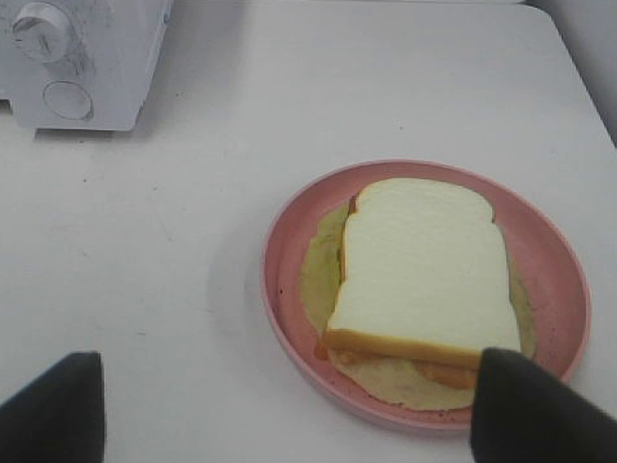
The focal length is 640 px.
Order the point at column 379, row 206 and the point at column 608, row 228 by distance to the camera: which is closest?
The point at column 379, row 206.
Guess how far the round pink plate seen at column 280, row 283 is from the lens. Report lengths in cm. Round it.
42cm.
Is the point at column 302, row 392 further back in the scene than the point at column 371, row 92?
No.
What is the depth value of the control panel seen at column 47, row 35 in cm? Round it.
43cm.
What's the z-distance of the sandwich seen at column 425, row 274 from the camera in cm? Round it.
38cm.
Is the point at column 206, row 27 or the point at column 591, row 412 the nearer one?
The point at column 591, row 412.
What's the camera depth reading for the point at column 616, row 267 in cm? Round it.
46cm.
